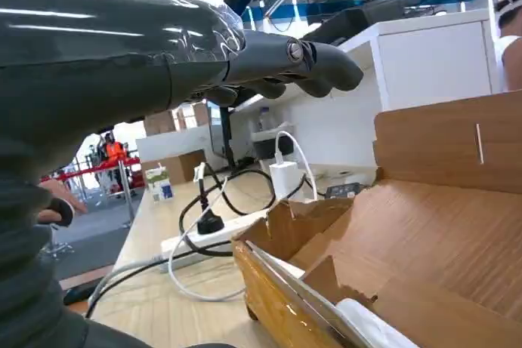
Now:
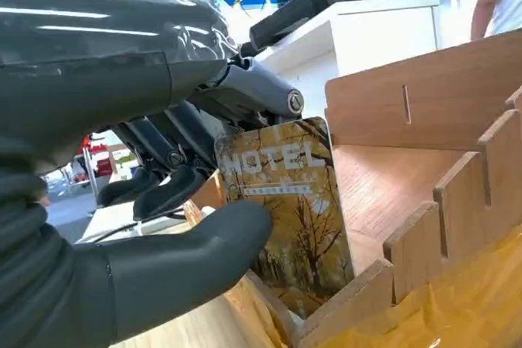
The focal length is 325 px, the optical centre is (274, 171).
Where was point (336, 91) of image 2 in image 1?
[388, 124]
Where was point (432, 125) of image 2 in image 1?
[512, 169]
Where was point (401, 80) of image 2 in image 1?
[472, 118]
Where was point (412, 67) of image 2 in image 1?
[487, 103]
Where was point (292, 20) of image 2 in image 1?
[329, 40]
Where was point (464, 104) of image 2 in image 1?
out of view
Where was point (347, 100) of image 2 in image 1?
[403, 135]
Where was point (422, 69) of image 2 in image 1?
[500, 106]
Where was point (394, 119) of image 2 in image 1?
[462, 158]
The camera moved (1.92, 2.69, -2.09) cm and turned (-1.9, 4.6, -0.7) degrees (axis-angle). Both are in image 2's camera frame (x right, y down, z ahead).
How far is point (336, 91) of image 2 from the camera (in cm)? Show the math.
Same point in image 1: (388, 124)
Lens distortion: small
With the camera's turn undone = (388, 124) rotated by (1.9, -4.6, 0.7) degrees = (361, 115)
Disparity in x = 361 − 336 = 25 px
Pixels from centre = 361 − 274 = 87 px
Depth = (focal length × move right − pixels from centre × move ahead) ÷ disparity = (325 × 1.92 − 87 × (-2.09)) ÷ 25 = (624 − (-181.83)) ÷ 25 = 805.83 ÷ 25 = 32.2 cm
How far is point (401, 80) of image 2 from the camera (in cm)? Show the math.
Same point in image 1: (472, 118)
Lens distortion: small
With the camera's turn undone = (472, 118) rotated by (1.9, -4.6, 0.7) degrees = (439, 112)
Disparity in x = 439 − 401 = 38 px
Pixels from centre = 439 − 274 = 165 px
Depth = (focal length × move right − pixels from centre × move ahead) ÷ disparity = (325 × 1.92 − 165 × (-2.09)) ÷ 38 = (624 − (-344.85)) ÷ 38 = 968.85 ÷ 38 = 25.5 cm
